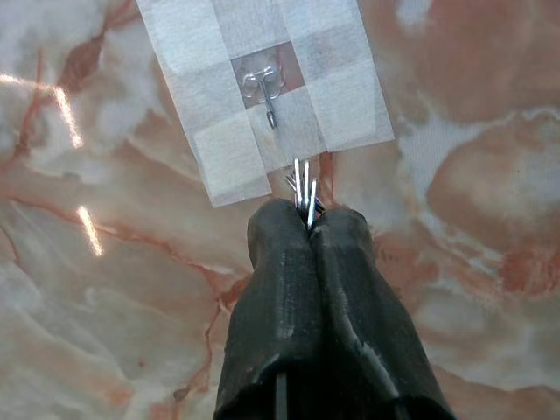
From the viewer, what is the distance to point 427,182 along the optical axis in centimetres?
19.0

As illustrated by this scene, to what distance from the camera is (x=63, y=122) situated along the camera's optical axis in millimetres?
188

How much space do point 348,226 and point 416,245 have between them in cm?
12.7

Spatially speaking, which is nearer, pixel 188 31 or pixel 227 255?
pixel 188 31

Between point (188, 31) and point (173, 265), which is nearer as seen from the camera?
point (188, 31)

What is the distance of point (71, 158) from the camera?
0.194 m

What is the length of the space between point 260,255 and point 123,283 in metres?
0.168

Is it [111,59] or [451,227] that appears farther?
[451,227]

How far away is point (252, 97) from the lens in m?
0.180

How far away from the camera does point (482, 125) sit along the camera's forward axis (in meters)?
0.181

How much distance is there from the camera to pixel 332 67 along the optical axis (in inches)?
6.87

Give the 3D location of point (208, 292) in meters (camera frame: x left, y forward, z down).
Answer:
(0.047, 0.217, 0.050)

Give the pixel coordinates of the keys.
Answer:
[304,187]

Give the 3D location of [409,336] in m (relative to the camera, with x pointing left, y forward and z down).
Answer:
(-0.022, 0.062, 0.022)

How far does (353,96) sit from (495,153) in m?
0.082

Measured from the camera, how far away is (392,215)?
197 mm

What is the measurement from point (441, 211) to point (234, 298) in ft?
0.434

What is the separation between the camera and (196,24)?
17.1 centimetres
